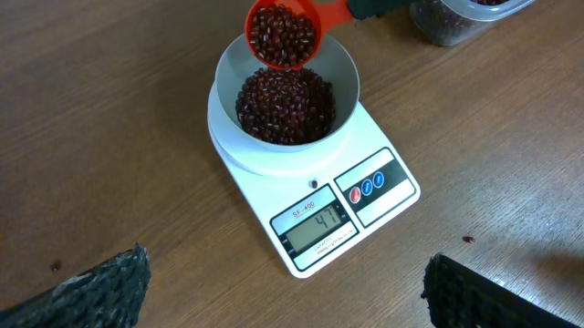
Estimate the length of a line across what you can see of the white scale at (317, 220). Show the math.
Real size: about 15.2 cm
Opposite edges: (242, 192), (367, 113)
Size in the image = sqrt((367 - 242)^2 + (192 - 113)^2) = 148 px
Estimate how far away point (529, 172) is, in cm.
32.7
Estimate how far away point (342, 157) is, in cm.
29.4
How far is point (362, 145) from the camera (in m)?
0.299
